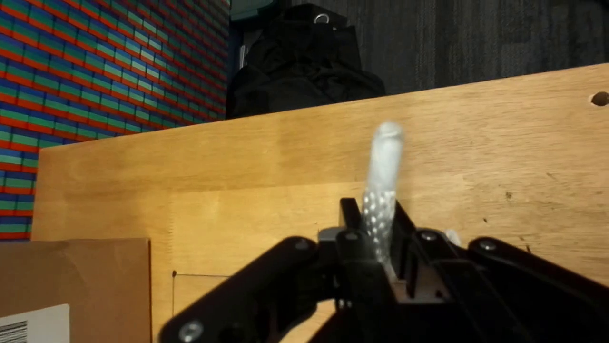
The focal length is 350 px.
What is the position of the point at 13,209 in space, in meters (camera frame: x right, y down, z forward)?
(-0.522, 0.065, 0.623)

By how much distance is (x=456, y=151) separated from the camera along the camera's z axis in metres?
0.250

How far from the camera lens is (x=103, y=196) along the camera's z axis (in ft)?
1.247

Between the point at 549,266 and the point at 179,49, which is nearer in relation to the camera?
the point at 549,266

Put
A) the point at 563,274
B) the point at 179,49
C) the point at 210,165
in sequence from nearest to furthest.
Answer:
1. the point at 563,274
2. the point at 210,165
3. the point at 179,49

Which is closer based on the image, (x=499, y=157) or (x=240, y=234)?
(x=499, y=157)

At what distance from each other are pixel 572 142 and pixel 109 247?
1.182 ft

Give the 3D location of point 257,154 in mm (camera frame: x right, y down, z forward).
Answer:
(-44, -17, 313)

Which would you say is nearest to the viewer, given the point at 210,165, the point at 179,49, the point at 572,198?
the point at 572,198

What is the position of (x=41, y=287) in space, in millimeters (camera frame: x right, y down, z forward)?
(-185, 80, 244)

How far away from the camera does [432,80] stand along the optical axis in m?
1.114

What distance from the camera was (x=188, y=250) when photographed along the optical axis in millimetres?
327

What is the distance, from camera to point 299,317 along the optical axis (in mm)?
119

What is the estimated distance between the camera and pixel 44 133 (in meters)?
0.675

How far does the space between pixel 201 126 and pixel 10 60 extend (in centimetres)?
53.9

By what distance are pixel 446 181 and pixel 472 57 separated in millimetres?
987

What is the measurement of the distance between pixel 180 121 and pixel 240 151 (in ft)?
2.509

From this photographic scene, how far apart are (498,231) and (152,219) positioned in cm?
30.5

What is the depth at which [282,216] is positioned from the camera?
0.969 ft

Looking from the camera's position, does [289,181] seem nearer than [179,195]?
Yes

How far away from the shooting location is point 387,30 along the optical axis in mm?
1197

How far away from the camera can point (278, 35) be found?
1250 mm

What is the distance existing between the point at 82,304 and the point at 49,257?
44 millimetres
